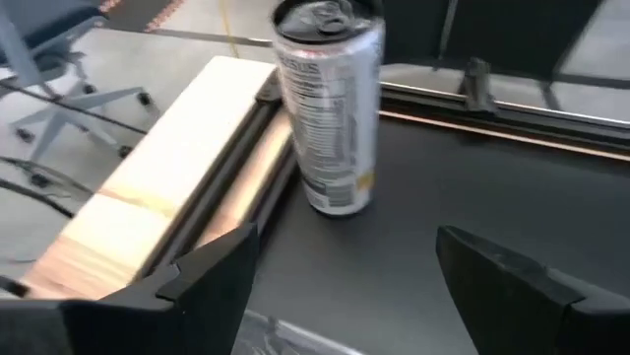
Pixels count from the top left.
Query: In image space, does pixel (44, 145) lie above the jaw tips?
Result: Yes.
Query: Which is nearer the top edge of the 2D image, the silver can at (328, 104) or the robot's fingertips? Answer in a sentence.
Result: The silver can at (328, 104) is nearer the top of the 2D image than the robot's fingertips.
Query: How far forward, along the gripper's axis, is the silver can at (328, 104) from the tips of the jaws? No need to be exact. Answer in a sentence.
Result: The approach-axis offset between the TCP and the silver can at (328, 104) is 0.08 meters.
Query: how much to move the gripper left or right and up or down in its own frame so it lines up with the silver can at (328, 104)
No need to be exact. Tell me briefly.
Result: The gripper should go 0.01 meters left and 0.04 meters up.
